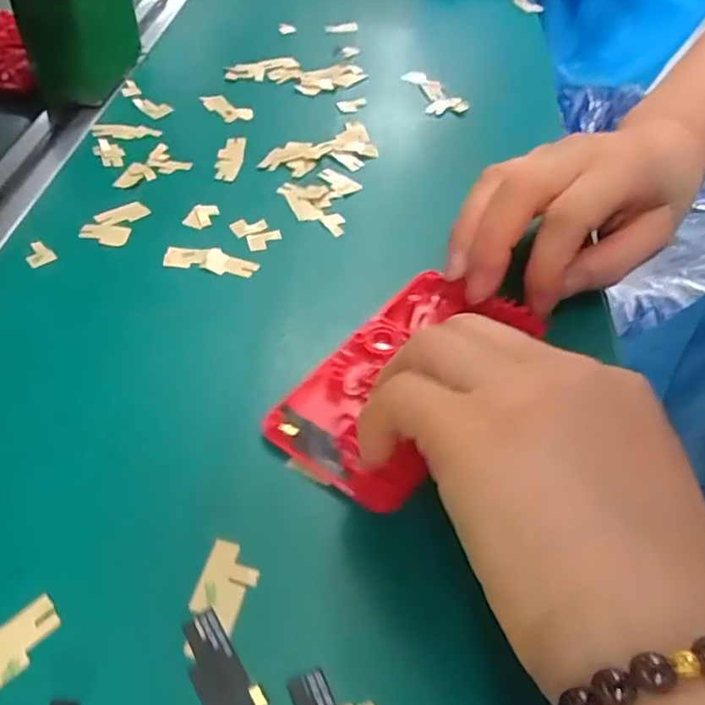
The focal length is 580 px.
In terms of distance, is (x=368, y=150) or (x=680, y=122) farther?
(x=368, y=150)

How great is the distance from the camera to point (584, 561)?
0.127m

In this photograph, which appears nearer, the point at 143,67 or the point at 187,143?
the point at 187,143

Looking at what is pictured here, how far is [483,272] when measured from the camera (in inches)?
10.47

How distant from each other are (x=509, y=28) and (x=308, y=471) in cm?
62.0

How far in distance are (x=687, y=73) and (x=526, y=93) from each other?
0.407m

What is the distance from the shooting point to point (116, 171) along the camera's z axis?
1.151 ft

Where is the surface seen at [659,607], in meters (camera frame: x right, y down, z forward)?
(0.058, 0.051, 0.116)

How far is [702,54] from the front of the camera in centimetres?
34.8

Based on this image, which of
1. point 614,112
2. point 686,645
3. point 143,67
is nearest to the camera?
point 686,645

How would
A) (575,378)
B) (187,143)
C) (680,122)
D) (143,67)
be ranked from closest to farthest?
(575,378) → (680,122) → (187,143) → (143,67)

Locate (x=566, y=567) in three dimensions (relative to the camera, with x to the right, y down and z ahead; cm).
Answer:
(4.5, 4.7, 12.7)

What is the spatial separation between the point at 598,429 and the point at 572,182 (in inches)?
6.02

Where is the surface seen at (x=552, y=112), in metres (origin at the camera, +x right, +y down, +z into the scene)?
(0.210, -0.255, 0.746)

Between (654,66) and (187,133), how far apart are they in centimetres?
74.0

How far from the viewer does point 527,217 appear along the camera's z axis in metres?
0.266

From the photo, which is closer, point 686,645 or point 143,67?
point 686,645

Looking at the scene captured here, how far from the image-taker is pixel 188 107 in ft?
1.359

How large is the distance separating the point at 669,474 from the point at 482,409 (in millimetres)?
44

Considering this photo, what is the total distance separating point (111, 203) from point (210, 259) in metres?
0.082

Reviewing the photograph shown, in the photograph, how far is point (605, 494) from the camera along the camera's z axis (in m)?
0.137

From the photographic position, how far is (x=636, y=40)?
890mm

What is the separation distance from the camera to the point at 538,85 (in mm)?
730
